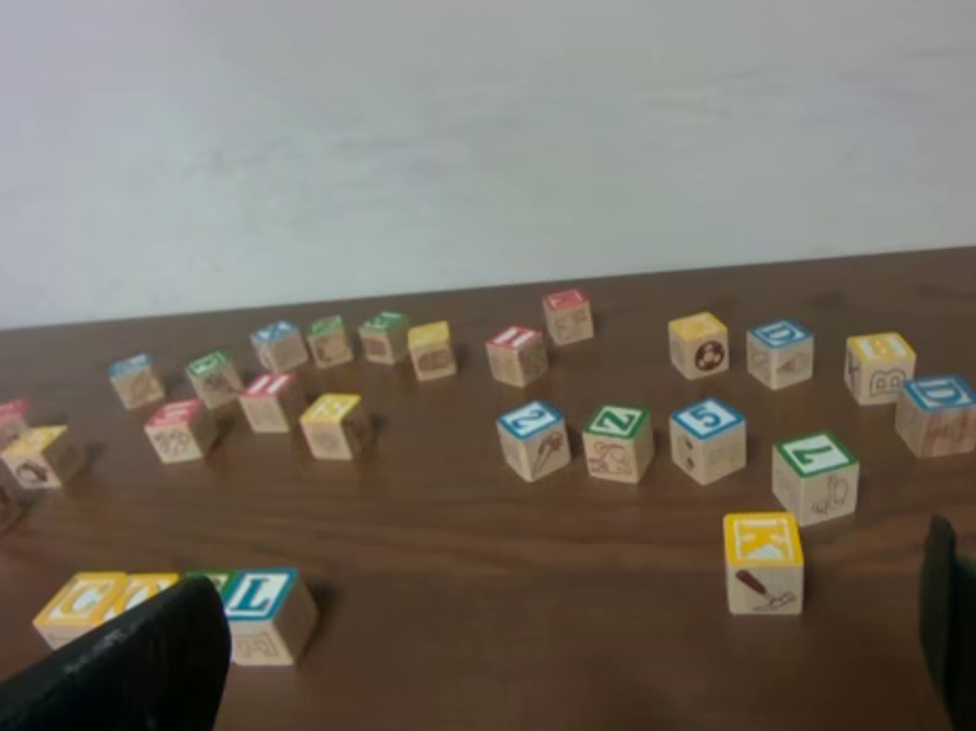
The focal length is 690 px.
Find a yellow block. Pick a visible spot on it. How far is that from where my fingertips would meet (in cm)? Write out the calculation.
Where the fingertips would meet: at (557, 632), depth ≈ 9.5 cm
Yellow block: at (762, 540), depth ≈ 28.8 cm
Ahead = object depth - fingertip depth = 28.8 - 9.5 = 19.3 cm
Right of the fingertips ≈ 8.5 cm
Down from the fingertips ≈ 3.3 cm
Total distance = √(ahead² + right² + down²) = √(19.3² + 8.5² + 3.3²) = 21.3 cm
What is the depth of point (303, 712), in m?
0.29
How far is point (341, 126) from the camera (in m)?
0.59
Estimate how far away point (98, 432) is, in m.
0.52
